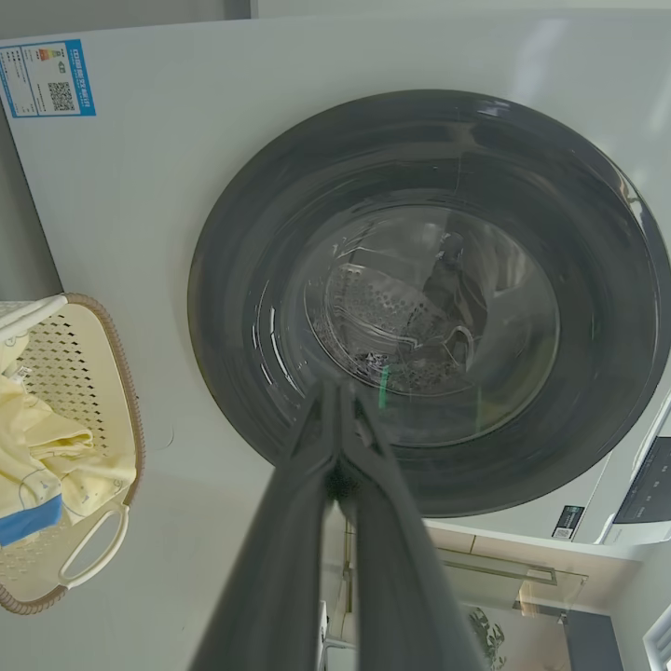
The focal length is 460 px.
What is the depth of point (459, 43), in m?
0.355
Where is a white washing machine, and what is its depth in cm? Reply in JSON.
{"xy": [497, 212], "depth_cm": 41.3}
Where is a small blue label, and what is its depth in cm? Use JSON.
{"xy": [41, 68], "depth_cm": 41.3}
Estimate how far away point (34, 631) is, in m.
0.644
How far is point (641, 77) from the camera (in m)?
0.344
